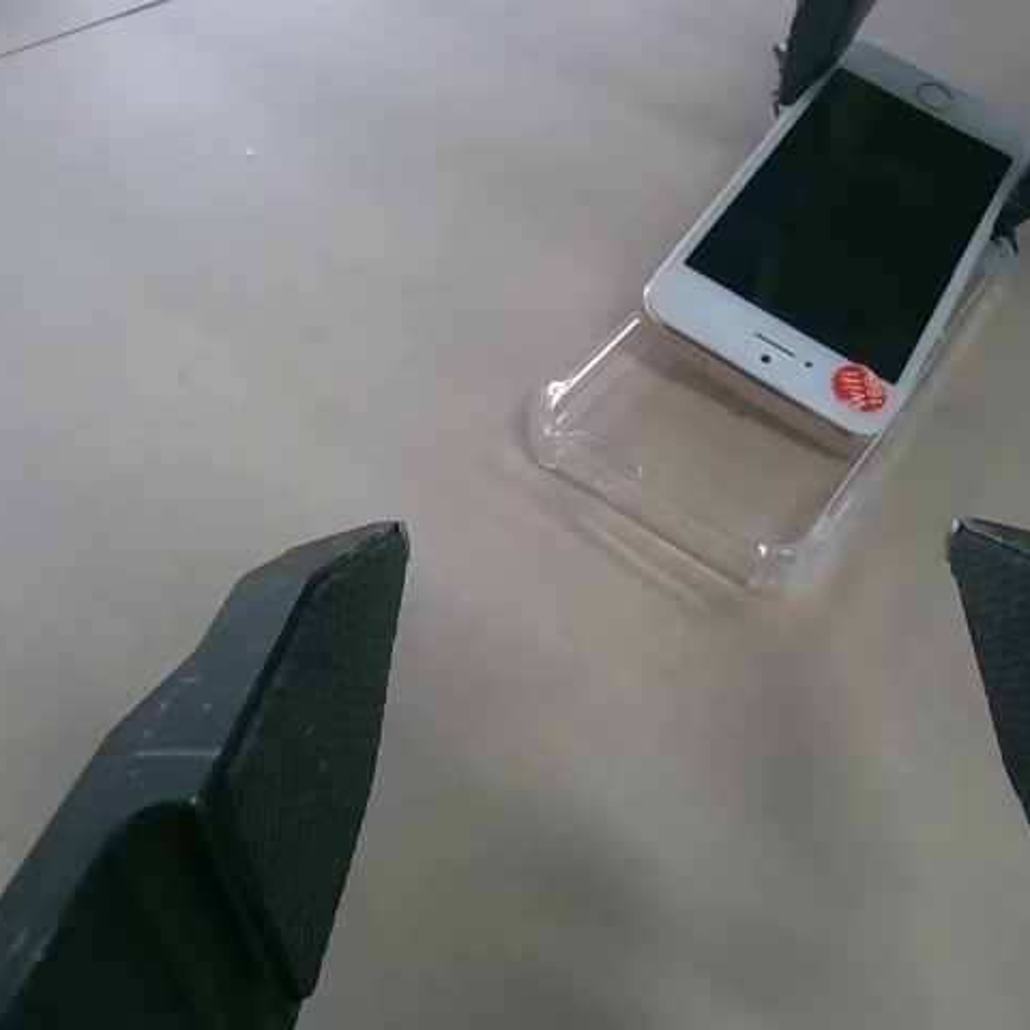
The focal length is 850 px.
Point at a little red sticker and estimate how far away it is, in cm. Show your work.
Location: (857, 385)
Endpoints: (839, 368), (880, 409)
Size in pixels = √((880 - 839)² + (409 - 368)²) = 58 px
Physical size ≈ 1.1 cm
Distance from the camera = focal length · physical size / size in pixels = 850 · 1.1 / 58 = 16.1 cm
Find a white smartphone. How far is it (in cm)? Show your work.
Location: (818, 277)
Endpoints: (738, 173), (955, 303)
Size in pixels = √((955 - 738)² + (303 - 173)²) = 253 px
Physical size ≈ 5.3 cm
Distance from the camera = focal length · physical size / size in pixels = 850 · 5.3 / 253 = 17.8 cm
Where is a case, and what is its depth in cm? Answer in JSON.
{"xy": [724, 483], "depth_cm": 15.3}
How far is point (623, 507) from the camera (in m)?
0.147
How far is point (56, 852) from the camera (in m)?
0.053
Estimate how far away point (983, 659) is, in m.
0.095
